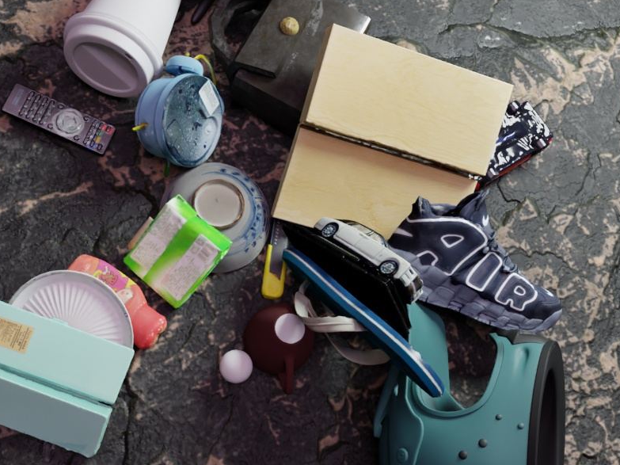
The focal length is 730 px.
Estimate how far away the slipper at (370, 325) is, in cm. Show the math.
Opposite edges: (284, 251), (444, 390)
Physical size across the line of sight ≈ 24.1 cm
Size in the image = √((444 - 284)² + (390 - 251)²) = 212 px
Depth = focal length × physical size / size in the image = 730 × 24.1 / 212 = 83.0 cm
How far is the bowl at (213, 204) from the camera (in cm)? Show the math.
Opposite edges: (184, 172), (253, 260)
Physical size across the line of sight ≈ 14.3 cm
Size in the image = √((253 - 184)² + (260 - 172)²) = 112 px
Depth = focal length × physical size / size in the image = 730 × 14.3 / 112 = 93.2 cm
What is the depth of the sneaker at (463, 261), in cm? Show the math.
Opposite edges: (418, 196), (510, 330)
Physical size across the line of sight ≈ 20.4 cm
Size in the image = √((510 - 418)² + (330 - 196)²) = 163 px
Depth = focal length × physical size / size in the image = 730 × 20.4 / 163 = 91.4 cm
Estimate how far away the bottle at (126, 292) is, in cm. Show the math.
Opposite edges: (81, 254), (157, 340)
Physical size across the line of sight ≈ 13.8 cm
Size in the image = √((157 - 81)² + (340 - 254)²) = 115 px
Depth = focal length × physical size / size in the image = 730 × 13.8 / 115 = 87.6 cm
